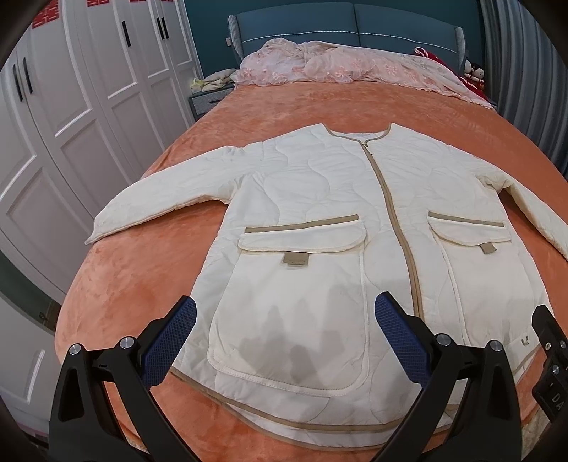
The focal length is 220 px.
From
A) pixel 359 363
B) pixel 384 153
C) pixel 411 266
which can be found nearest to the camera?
pixel 359 363

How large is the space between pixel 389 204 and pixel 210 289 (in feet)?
0.870

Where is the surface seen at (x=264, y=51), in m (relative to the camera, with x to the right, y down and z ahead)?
(-0.129, -1.175, 1.077)

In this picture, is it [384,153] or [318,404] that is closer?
[318,404]

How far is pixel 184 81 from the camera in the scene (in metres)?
1.343

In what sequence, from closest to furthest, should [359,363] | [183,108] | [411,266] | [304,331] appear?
1. [359,363]
2. [304,331]
3. [411,266]
4. [183,108]

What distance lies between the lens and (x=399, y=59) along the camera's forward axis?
889 mm

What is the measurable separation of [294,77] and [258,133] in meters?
0.758

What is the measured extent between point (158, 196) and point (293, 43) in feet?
4.558

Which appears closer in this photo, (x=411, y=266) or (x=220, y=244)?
(x=411, y=266)

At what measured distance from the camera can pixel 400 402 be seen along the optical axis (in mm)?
130

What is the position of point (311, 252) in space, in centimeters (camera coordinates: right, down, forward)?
(3.0, 2.5, 24.5)

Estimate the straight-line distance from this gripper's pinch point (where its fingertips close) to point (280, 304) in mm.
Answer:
92

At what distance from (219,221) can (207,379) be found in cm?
23.8

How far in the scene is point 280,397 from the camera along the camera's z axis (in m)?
0.151

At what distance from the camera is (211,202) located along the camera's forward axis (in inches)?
14.79

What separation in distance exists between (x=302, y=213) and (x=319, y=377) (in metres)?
0.209

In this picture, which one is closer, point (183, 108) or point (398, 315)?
point (398, 315)

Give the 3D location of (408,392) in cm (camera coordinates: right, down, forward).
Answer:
(11.4, 14.7, 13.4)

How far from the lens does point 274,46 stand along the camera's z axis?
1052mm

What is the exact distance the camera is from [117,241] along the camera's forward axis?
1.120ft

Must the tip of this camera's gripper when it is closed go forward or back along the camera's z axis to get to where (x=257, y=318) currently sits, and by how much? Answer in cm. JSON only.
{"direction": "forward", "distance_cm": 7.4}

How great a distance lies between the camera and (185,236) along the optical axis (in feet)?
1.067

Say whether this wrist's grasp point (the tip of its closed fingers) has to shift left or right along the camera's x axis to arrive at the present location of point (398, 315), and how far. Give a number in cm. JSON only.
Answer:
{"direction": "right", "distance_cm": 5.0}

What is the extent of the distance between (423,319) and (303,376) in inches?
5.23

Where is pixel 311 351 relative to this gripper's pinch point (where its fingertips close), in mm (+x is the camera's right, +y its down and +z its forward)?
(26, 76, 48)

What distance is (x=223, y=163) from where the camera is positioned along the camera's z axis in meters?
0.409
